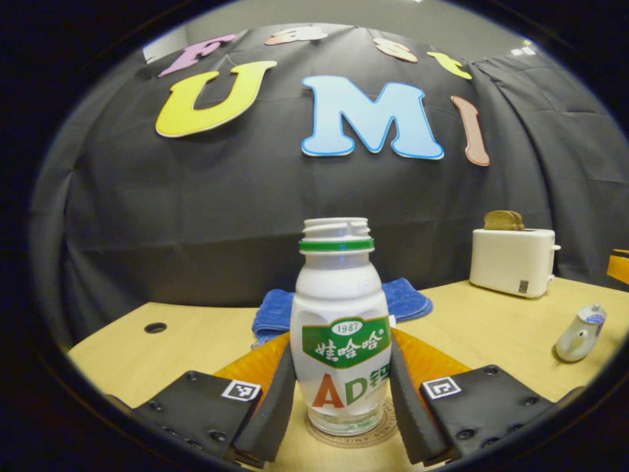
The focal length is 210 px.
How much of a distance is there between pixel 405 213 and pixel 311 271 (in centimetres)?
41.6

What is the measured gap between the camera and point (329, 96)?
1.349ft

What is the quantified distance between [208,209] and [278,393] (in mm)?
433

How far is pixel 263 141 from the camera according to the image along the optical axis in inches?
16.29

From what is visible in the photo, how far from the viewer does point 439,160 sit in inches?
17.29

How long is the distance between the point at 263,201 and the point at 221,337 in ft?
1.03

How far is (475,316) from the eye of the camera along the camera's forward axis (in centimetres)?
27.8

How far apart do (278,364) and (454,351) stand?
268mm

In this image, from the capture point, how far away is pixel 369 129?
42.0cm

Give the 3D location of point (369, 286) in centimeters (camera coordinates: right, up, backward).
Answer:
(2.5, -2.6, -9.1)

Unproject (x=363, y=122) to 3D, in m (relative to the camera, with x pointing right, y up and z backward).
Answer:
(0.109, 0.304, -0.418)

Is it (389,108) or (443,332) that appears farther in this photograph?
(389,108)

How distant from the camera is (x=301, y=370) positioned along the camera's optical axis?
0.306 feet

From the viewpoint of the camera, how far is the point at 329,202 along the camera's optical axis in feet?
1.41

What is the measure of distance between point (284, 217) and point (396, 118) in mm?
395

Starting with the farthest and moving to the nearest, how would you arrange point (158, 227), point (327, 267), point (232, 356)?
point (158, 227), point (232, 356), point (327, 267)

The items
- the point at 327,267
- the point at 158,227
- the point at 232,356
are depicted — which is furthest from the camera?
the point at 158,227

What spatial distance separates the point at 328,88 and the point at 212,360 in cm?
68.9

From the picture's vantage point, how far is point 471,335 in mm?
226

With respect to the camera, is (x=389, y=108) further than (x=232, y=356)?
Yes

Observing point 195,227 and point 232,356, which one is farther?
point 195,227

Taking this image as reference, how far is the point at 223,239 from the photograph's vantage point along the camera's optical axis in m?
0.42

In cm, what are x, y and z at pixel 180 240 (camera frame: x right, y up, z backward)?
(-31.1, -0.9, -41.4)
